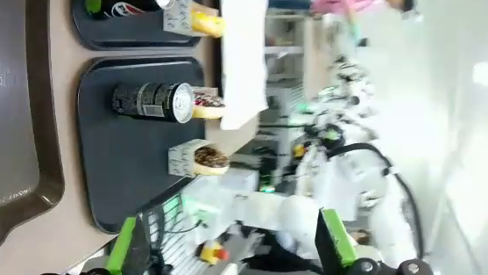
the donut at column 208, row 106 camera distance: 0.544 m
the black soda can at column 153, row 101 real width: 0.050 m
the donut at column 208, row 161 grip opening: 0.066 m
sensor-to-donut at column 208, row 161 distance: 0.592 m
